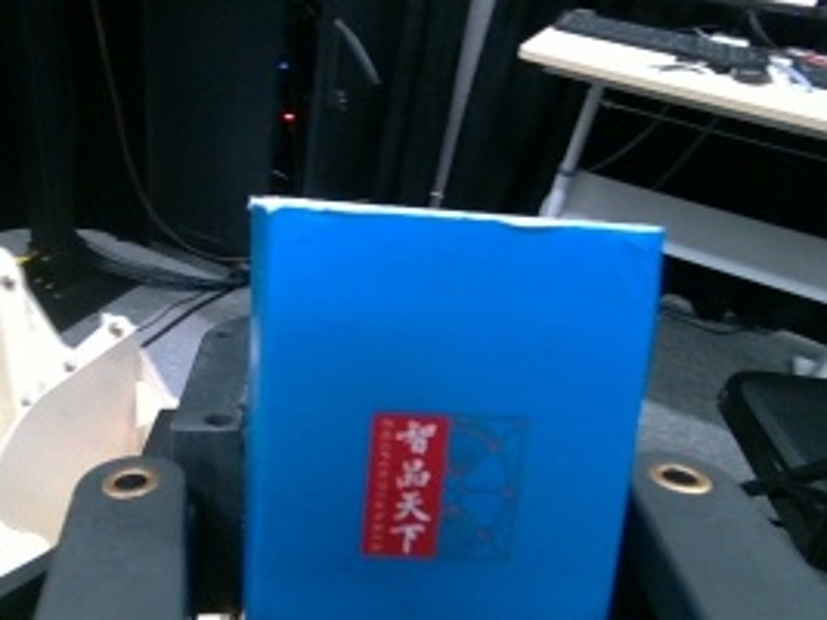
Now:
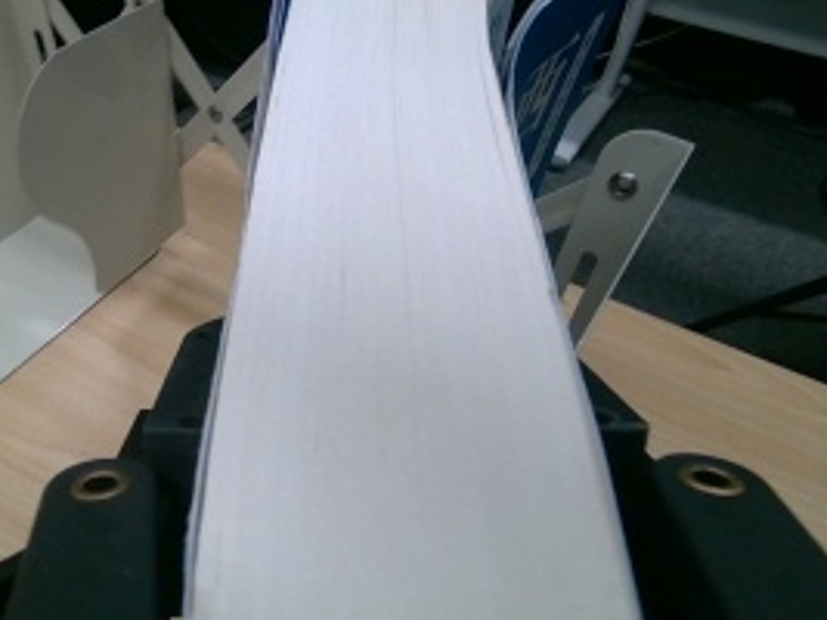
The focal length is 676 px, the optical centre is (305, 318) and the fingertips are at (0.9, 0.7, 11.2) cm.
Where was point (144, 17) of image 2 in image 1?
[117, 352]
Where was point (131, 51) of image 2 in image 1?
[102, 386]
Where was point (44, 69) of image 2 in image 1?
[26, 415]
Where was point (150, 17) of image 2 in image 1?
[122, 353]
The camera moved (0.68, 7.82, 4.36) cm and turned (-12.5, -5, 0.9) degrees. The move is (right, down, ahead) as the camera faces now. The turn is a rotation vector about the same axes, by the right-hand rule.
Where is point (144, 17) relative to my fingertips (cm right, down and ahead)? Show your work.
In image 1: (117, 352)
Lens distortion: small
Without the rotation = (117, 352) rotated by (12.5, 5, -0.9) degrees = (177, 207)
Shift in y = 207 − 17 = 190 px
Pixels from centre = 207 − 318 = -111 px
Depth = (focal length × move down − pixels from centre × move ahead) ÷ shift = (676 × 7.82 − (-111) × 4.36) ÷ 190 = (5286.32 − (-483.96)) ÷ 190 = 5770.28 ÷ 190 = 30.4 cm
Right of the camera ≈ -7.3 cm
Down from the camera ≈ -13.7 cm
Offset = (right, down, depth) − fingertips = (-7.3, -13.7, 30.4) − (0.9, 0.7, 11.2) = (-8.2, -14.4, 19.2) cm
Between the fingers? no
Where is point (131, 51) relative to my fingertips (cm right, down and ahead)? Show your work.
In image 1: (102, 386)
Lens distortion: small
Without the rotation = (102, 386) rotated by (12.5, 5, -0.9) degrees = (165, 241)
Shift in y = 241 − 51 = 190 px
Pixels from centre = 241 − 318 = -77 px
Depth = (focal length × move down − pixels from centre × move ahead) ÷ shift = (676 × 7.82 − (-77) × 4.36) ÷ 190 = (5286.32 − (-335.72)) ÷ 190 = 5622.04 ÷ 190 = 29.6 cm
Right of the camera = (x − centre x) × depth ÷ focal length = (131 − 305) × 29.6 ÷ 676 = -7.6 cm
Down from the camera = (y − centre y) × depth ÷ focal length = (51 − 318) × 29.6 ÷ 676 = -11.7 cm
Offset = (right, down, depth) − fingertips = (-7.6, -11.7, 29.6) − (0.9, 0.7, 11.2) = (-8.5, -12.4, 18.4) cm
Between the fingers? no
